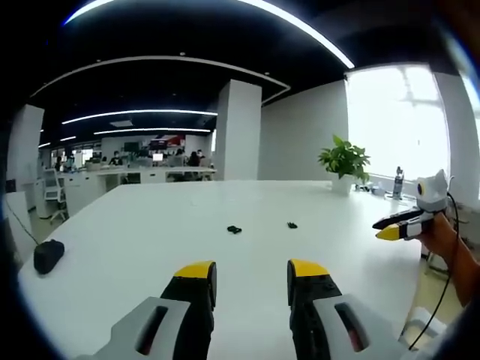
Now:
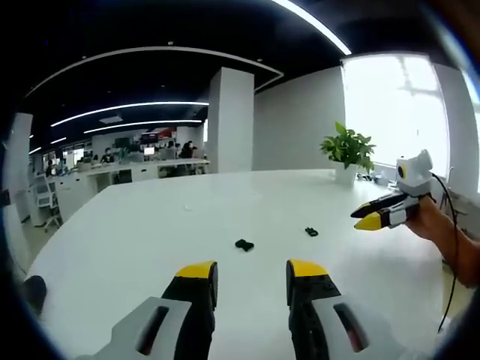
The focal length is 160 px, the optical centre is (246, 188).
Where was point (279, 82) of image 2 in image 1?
[285, 96]
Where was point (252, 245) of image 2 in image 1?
[241, 231]
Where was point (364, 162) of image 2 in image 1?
[359, 173]
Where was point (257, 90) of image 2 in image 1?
[264, 102]
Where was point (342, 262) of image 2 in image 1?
[313, 248]
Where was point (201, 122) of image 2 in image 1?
[210, 132]
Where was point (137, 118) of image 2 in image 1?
[147, 124]
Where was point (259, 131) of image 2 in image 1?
[266, 143]
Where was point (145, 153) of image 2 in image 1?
[154, 159]
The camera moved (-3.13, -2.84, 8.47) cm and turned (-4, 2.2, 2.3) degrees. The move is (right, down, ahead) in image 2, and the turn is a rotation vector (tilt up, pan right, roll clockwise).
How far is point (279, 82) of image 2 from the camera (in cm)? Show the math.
In image 1: (285, 96)
Lens distortion: too large to triangulate
Depth by eye ≈ 282.6 cm
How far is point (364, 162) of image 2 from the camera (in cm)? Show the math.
In image 1: (359, 173)
Lens distortion: too large to triangulate
Depth by eye ≈ 71.4 cm
